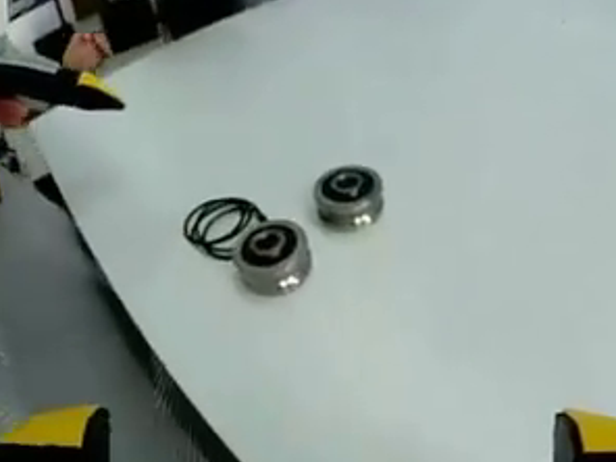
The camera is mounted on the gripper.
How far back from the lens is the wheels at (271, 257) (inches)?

Approximately 9.0 in

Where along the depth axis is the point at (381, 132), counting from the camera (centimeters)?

Approximately 33.2 cm

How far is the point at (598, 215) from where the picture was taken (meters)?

Approximately 0.228 m

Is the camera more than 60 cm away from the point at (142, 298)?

No

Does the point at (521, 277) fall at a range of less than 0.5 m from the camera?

Yes

